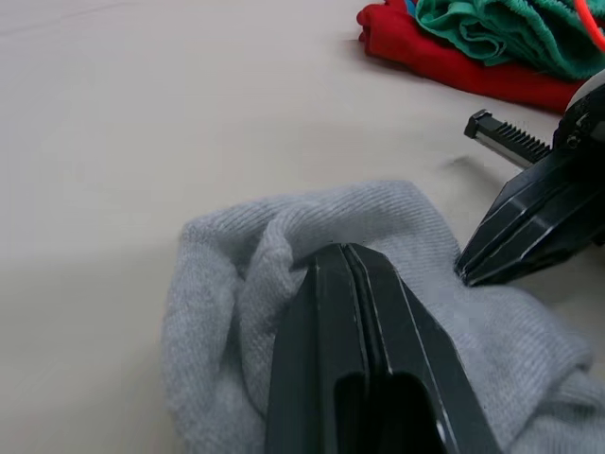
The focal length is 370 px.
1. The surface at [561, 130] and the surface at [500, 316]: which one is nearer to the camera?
surface at [500, 316]
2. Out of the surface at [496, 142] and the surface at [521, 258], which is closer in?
surface at [521, 258]
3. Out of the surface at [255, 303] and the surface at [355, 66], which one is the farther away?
surface at [355, 66]
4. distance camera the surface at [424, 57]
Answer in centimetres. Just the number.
25.5
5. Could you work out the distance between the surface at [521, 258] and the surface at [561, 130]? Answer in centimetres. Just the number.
6.2
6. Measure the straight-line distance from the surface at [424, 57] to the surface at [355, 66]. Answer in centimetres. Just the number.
5.2
